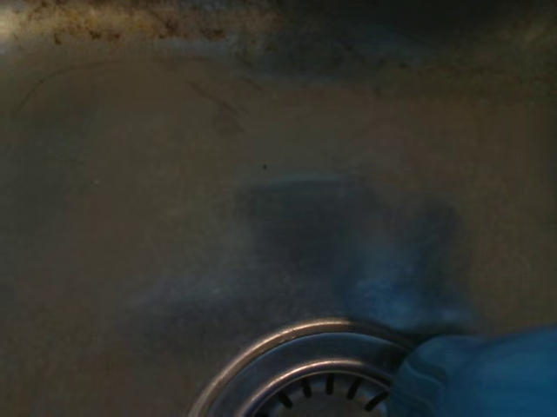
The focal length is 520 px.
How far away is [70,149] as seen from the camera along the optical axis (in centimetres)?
17.9

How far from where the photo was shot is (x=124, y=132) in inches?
7.10

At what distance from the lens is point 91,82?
7.12 inches

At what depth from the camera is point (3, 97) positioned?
0.178 metres

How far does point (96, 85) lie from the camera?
18.1 centimetres

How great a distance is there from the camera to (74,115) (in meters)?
0.180
